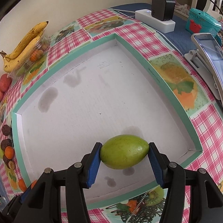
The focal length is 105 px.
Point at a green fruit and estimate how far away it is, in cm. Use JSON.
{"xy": [124, 151], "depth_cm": 9.4}
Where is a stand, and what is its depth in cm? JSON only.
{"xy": [206, 75], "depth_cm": 13.6}
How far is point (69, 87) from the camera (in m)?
0.159
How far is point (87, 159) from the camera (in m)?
0.082
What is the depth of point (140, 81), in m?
0.147
